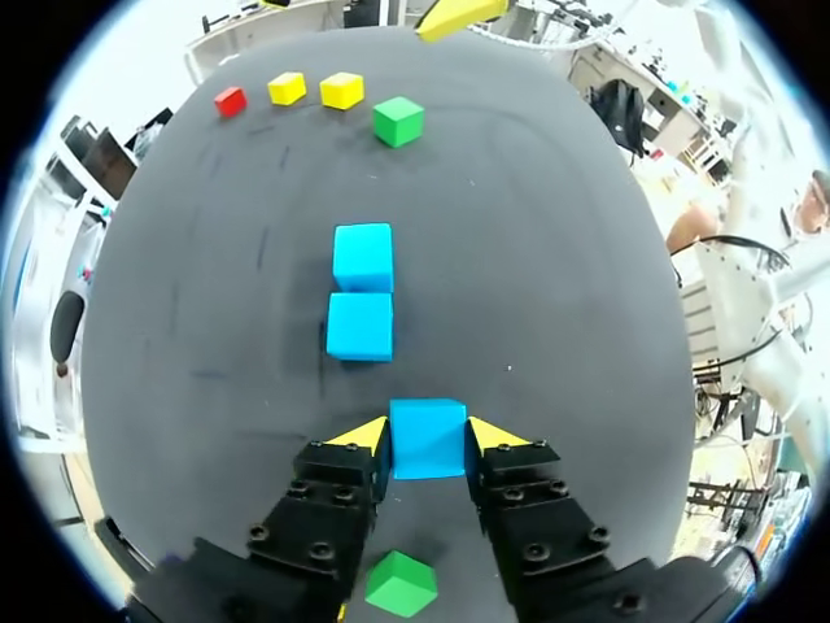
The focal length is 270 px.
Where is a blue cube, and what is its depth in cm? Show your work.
Pixel: (365, 266)
Edges: (333, 258), (392, 258)
Apparent size = 392 - 333 = 59 px
Physical size: about 3.0 cm
Distance = focal length * physical size / apparent size = 270 * 3.0 / 59 = 13.7 cm
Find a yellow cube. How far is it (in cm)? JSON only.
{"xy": [341, 90], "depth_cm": 17.8}
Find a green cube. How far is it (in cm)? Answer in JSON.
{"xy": [398, 117], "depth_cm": 16.4}
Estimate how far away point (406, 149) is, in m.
0.194
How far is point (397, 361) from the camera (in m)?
0.152
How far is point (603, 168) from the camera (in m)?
0.225
